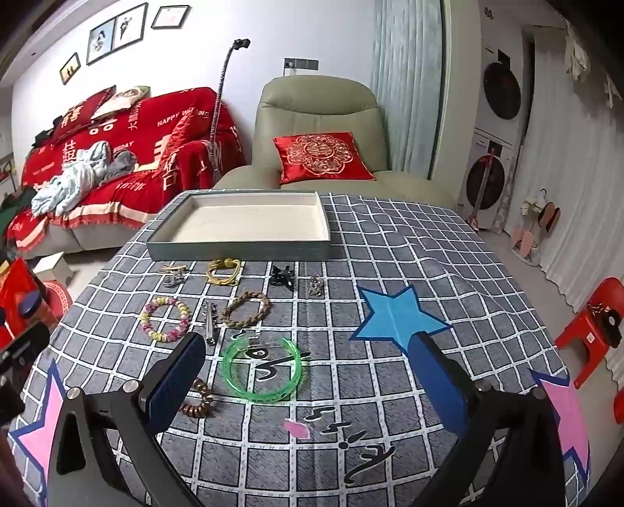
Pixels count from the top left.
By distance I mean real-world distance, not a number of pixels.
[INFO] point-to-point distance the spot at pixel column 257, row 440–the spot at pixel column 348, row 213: 44cm.
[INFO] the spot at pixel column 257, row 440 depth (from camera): 16cm.
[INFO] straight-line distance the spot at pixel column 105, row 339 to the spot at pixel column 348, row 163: 106cm.
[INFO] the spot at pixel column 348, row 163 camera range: 100cm.
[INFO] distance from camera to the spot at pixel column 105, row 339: 21cm.
